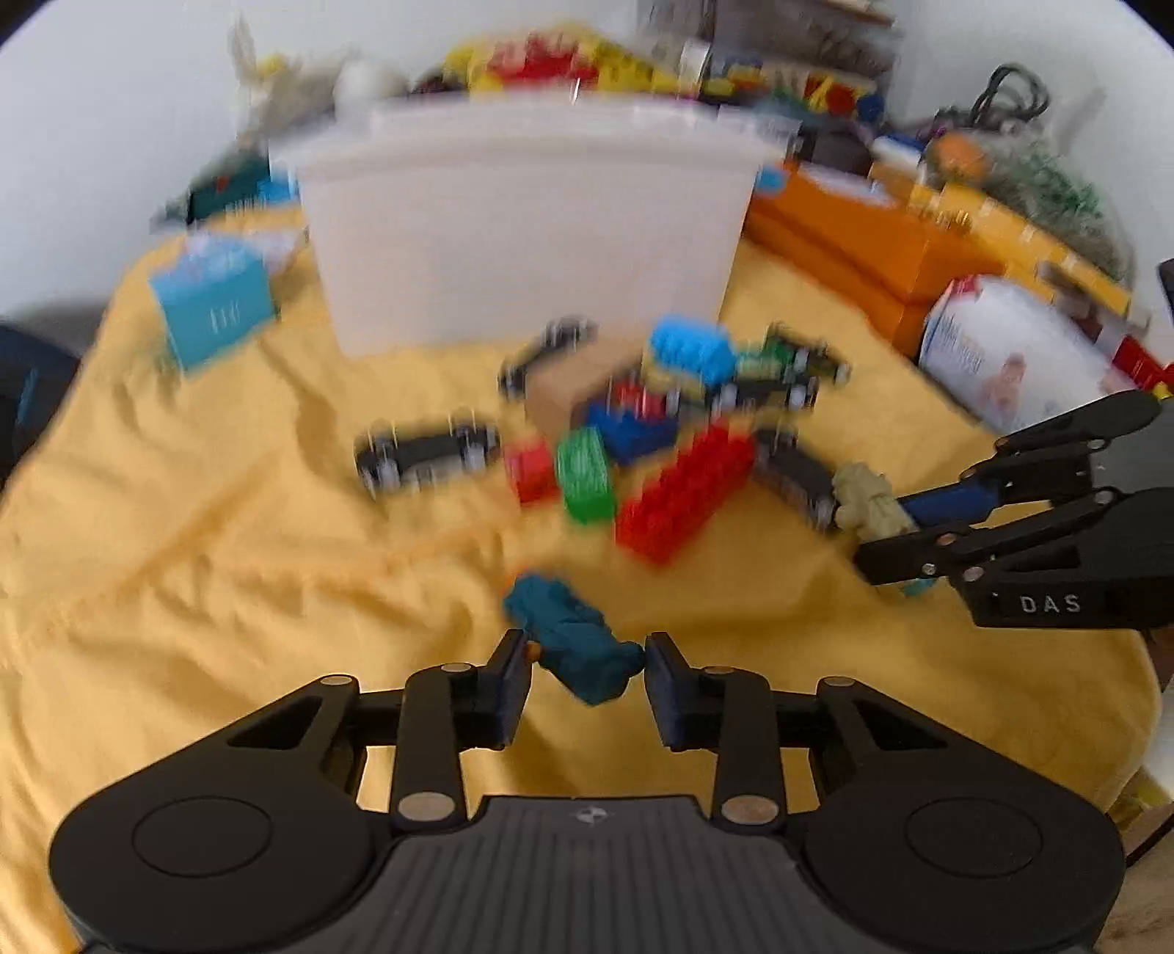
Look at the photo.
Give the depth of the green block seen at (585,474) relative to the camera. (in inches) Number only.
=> 8.5
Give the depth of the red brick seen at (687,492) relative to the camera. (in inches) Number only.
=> 8.4
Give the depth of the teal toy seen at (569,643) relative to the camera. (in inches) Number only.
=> 5.6
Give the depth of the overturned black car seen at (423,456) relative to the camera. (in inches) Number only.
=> 8.9
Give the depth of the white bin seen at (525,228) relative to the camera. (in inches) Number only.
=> 9.9
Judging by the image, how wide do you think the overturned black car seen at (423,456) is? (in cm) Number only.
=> 2.4
